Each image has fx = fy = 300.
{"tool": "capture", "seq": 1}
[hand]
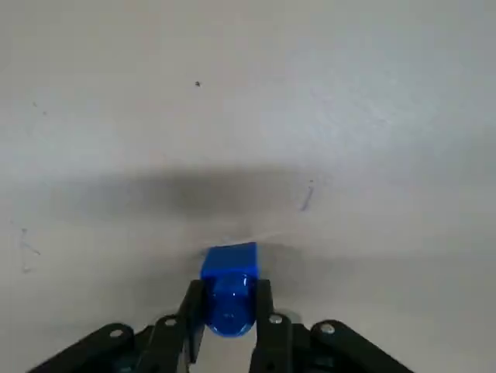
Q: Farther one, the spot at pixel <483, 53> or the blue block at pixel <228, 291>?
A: The spot at pixel <483, 53>
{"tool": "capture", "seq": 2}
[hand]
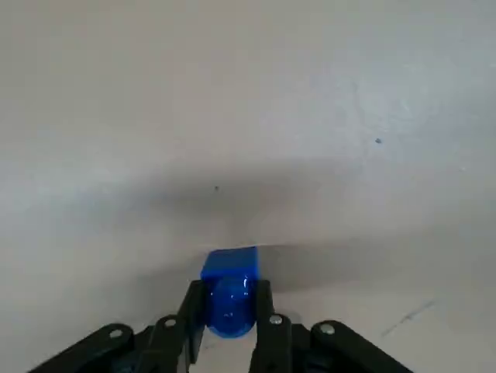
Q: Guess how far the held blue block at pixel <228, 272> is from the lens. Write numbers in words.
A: Fifteen centimetres
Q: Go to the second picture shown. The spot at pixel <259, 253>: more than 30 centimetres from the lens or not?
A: Nope
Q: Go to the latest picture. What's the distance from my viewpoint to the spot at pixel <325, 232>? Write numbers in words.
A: Nineteen centimetres
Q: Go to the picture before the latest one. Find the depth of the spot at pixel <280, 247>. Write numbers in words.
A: Nineteen centimetres
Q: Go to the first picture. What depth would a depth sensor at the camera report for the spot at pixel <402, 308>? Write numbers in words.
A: Nineteen centimetres
